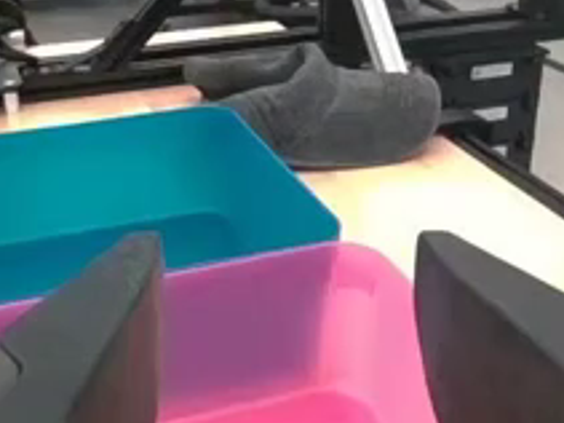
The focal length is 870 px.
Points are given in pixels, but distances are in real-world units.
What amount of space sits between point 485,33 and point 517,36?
0.132ft

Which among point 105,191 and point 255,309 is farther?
point 105,191

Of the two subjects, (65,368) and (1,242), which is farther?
(1,242)

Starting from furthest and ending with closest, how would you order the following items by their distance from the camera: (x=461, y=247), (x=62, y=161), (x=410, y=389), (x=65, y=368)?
(x=62, y=161)
(x=410, y=389)
(x=461, y=247)
(x=65, y=368)

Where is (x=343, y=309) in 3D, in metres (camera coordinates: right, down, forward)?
(0.025, 0.041, 0.382)

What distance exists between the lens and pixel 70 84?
76.3 centimetres

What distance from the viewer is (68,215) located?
530mm

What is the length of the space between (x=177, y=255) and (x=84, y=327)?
44.0 cm

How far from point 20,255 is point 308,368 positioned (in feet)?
0.68

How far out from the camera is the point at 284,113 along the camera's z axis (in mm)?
624

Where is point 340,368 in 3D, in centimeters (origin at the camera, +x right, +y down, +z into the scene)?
(2.5, 6.8, 39.4)

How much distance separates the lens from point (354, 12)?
0.81m

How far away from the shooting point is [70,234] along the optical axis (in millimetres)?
534

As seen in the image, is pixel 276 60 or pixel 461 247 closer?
pixel 461 247

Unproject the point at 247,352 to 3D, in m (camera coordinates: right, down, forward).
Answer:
(-0.016, 0.060, 0.381)

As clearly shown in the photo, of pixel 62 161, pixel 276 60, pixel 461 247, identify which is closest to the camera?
pixel 461 247

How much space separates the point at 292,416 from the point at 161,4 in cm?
47.4

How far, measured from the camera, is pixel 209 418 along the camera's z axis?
0.39 metres

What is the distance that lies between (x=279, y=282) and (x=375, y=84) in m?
0.31

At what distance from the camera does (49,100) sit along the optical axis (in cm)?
75.2

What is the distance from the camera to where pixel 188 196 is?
553 millimetres

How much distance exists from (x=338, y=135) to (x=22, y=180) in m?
0.23

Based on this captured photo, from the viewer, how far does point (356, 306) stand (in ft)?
1.24
